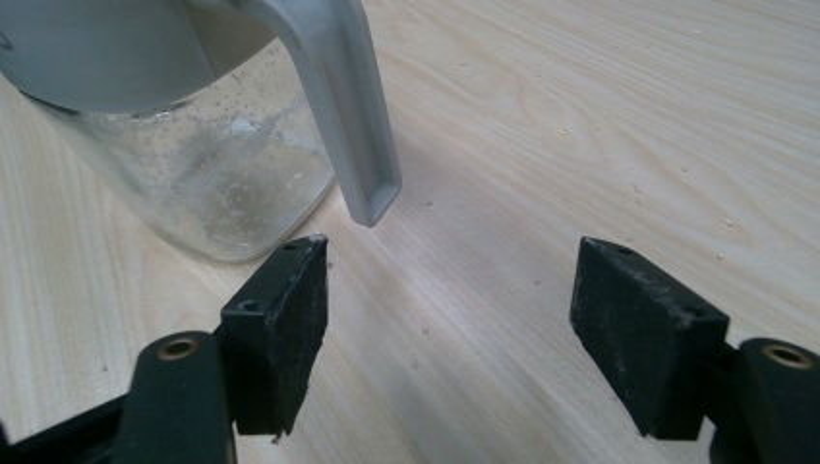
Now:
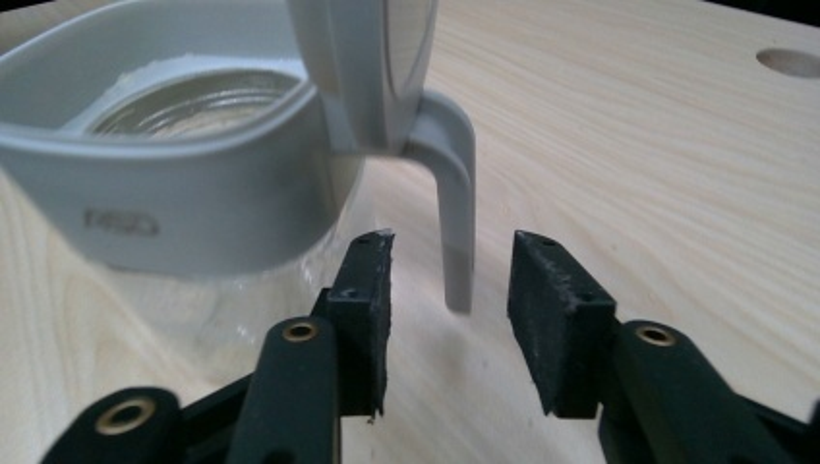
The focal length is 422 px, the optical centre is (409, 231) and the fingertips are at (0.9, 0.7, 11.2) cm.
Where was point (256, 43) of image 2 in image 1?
out of view
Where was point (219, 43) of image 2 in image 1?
out of view
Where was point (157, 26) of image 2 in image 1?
out of view
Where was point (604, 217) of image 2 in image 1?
[673, 138]
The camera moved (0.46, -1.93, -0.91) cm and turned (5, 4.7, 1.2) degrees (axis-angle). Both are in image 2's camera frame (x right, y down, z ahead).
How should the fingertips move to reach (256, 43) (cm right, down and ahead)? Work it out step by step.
In image 1: out of view, so can't triangulate
Estimated depth ≈ 12.8 cm
Right of the camera = (x - centre x) × depth / focal length = (256 - 409) × 12.8 / 422 = -4.6 cm
Down from the camera = (y - centre y) × depth / focal length = (43 - 231) × 12.8 / 422 = -5.7 cm
From the fingertips = (right, down, depth) - fingertips = (-4.6, -5.7, 12.8) - (0.9, 0.7, 11.2) = (-5.5, -6.4, 1.6) cm
Would the fingertips close on that exact spot? no
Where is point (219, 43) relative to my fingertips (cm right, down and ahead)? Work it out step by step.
In image 1: out of view, so can't triangulate
Estimated depth ≈ 12.8 cm
Right of the camera = (x - centre x) × depth / focal length = (219 - 409) × 12.8 / 422 = -5.8 cm
Down from the camera = (y - centre y) × depth / focal length = (43 - 231) × 12.8 / 422 = -5.7 cm
From the fingertips = (right, down, depth) - fingertips = (-5.8, -5.7, 12.8) - (0.9, 0.7, 11.2) = (-6.7, -6.4, 1.6) cm
Would the fingertips close on that exact spot? no
